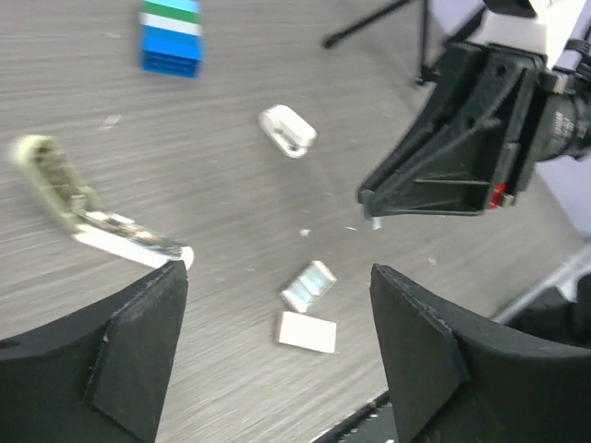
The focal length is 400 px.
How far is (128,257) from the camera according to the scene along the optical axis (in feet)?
1.194

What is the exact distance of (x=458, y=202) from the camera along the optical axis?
0.891 feet

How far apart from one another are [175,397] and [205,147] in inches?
10.20

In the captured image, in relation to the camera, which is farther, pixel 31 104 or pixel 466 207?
pixel 31 104

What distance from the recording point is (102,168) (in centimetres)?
38.8

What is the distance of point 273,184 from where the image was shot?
18.38 inches

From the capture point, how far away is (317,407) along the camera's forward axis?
0.384 metres

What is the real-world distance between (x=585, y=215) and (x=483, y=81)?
62.9 centimetres

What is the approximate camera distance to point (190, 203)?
413mm

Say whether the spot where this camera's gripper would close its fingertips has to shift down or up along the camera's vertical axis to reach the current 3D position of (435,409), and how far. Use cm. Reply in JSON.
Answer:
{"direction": "down", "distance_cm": 2.3}

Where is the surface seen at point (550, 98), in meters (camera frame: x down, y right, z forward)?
(-0.072, 0.149, 0.235)

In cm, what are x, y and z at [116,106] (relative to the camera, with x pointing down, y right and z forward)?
(-12.3, -19.2, 42.1)

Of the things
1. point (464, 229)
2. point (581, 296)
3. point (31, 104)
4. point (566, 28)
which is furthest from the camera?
point (464, 229)

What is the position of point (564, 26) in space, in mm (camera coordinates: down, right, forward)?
(-113, 155, 232)

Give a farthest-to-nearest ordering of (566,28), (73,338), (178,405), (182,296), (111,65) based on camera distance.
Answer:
(111,65), (178,405), (566,28), (182,296), (73,338)

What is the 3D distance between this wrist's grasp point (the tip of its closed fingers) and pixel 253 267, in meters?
0.269

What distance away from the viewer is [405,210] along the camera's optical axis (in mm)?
263

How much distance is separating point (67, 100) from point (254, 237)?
9.41 inches

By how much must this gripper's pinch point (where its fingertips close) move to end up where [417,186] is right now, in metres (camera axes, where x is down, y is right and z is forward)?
(-0.041, 0.087, 0.113)

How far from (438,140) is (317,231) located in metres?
0.229

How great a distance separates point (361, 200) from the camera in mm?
279

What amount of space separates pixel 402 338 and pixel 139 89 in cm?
42.9

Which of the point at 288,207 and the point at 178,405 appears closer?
the point at 178,405

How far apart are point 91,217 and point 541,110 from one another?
340 millimetres

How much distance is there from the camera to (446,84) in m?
0.268

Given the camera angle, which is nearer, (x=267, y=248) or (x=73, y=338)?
(x=73, y=338)

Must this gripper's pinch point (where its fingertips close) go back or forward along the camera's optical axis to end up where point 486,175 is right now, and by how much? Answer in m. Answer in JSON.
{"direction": "forward", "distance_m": 0.111}
